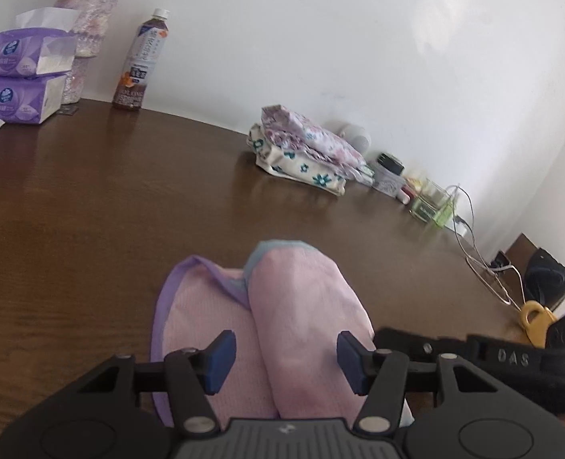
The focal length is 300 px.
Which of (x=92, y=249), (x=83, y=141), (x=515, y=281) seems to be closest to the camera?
(x=92, y=249)

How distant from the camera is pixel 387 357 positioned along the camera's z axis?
9.3cm

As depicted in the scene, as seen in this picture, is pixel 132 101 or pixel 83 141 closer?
pixel 83 141

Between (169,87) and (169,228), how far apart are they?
1.484 feet

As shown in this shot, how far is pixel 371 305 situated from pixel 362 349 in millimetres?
195

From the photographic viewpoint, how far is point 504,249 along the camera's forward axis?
4.309ft

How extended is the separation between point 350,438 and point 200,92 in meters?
0.672

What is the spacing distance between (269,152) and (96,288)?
354 millimetres

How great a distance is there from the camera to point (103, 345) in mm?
137

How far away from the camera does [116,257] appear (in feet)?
0.646

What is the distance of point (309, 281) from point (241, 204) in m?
0.185

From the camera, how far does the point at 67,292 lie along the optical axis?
0.495 ft

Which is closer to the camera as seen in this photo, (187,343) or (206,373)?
(206,373)

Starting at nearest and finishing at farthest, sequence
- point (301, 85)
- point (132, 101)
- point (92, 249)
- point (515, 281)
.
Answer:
point (92, 249), point (132, 101), point (301, 85), point (515, 281)

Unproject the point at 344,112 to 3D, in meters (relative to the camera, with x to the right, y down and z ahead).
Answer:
(0.159, -0.307, 0.724)

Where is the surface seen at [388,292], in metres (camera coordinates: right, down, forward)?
(0.126, 0.073, 0.333)

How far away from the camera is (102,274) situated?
178 mm

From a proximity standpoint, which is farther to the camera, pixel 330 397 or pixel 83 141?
pixel 83 141

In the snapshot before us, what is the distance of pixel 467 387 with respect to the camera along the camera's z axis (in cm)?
6.9

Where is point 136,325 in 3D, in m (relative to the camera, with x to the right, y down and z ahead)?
(-0.090, 0.056, 0.160)

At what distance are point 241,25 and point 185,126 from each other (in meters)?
0.257

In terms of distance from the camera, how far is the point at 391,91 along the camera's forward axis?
716mm

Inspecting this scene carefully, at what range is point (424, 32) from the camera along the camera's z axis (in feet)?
2.033
